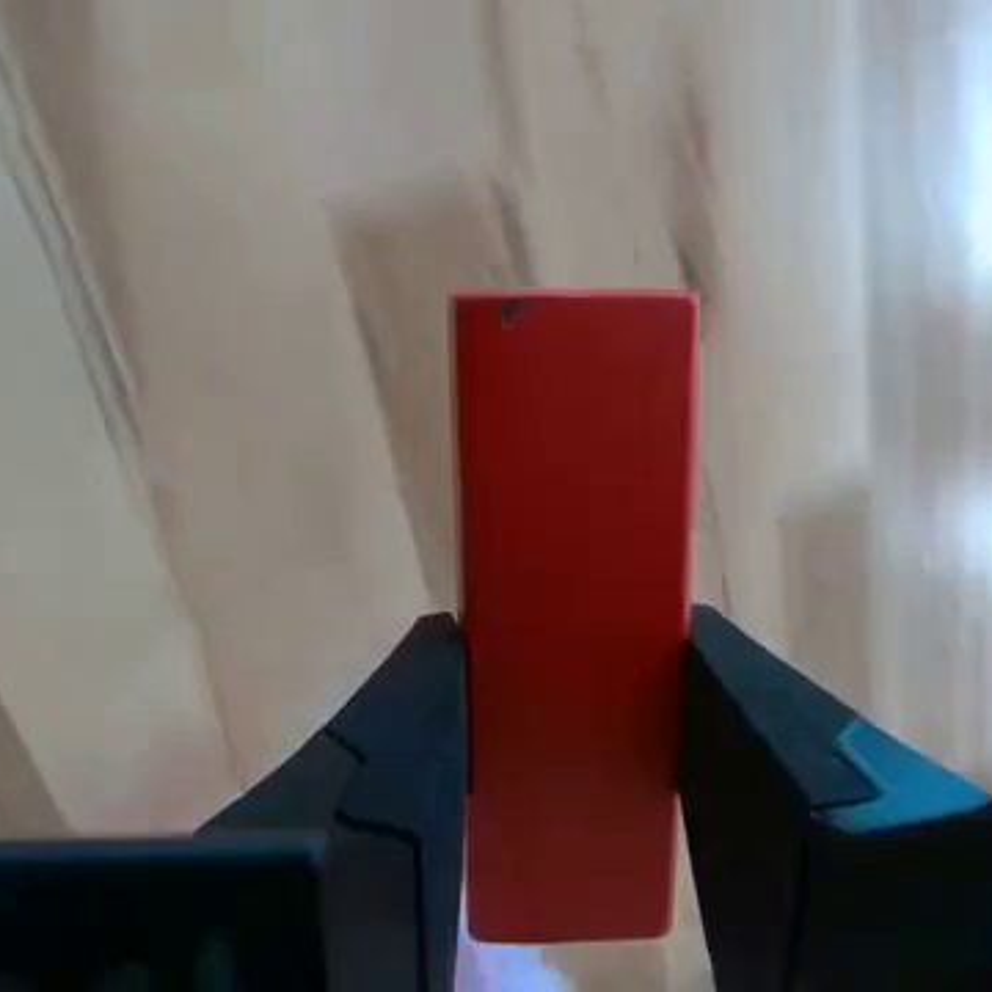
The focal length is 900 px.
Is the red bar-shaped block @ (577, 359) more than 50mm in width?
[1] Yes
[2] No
[2] No
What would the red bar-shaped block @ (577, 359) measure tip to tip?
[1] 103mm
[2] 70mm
[2] 70mm
